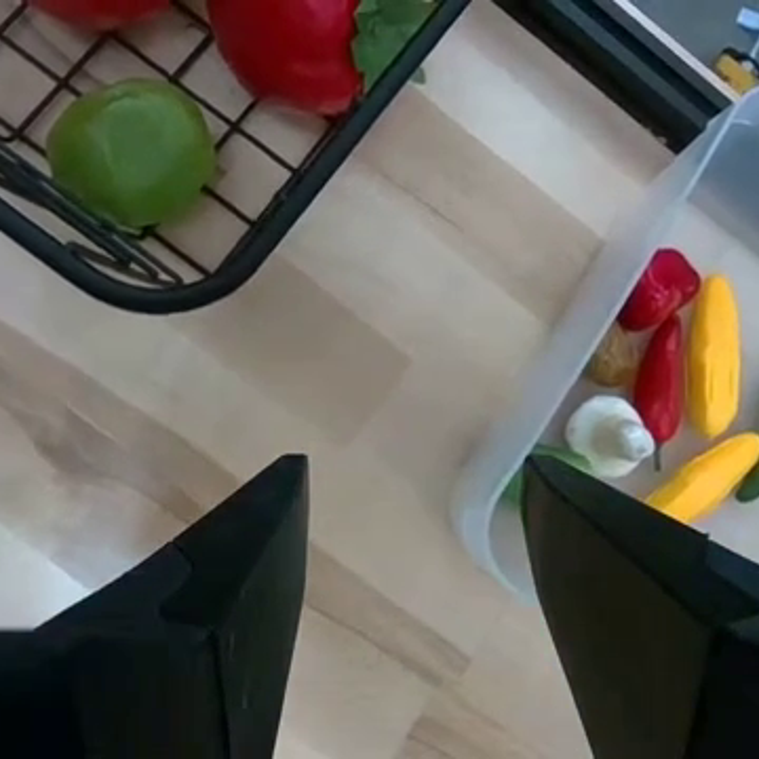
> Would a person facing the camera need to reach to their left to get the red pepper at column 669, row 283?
yes
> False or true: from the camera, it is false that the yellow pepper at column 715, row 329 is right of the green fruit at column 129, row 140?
false
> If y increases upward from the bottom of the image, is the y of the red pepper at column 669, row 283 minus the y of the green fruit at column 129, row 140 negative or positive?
negative
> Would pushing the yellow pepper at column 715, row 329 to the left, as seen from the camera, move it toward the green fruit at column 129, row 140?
yes
